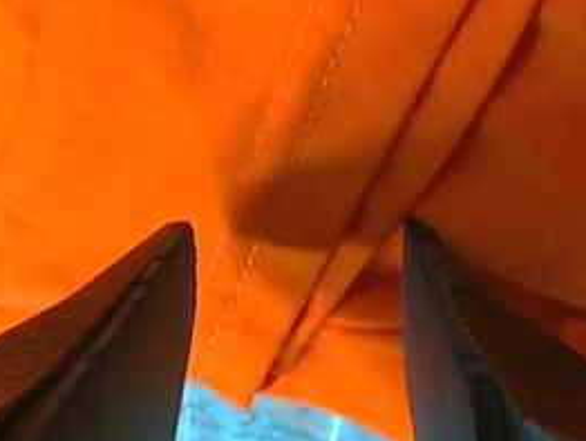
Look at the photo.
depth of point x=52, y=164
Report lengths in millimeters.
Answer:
approximately 166 mm
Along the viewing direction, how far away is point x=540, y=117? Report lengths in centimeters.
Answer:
approximately 12.6 cm
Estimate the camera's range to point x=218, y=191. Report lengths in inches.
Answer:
approximately 6.1 in
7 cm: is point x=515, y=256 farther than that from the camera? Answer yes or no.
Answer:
yes
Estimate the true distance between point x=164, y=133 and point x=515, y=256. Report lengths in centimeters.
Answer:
approximately 6.2 cm
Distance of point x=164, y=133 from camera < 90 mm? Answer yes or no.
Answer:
no
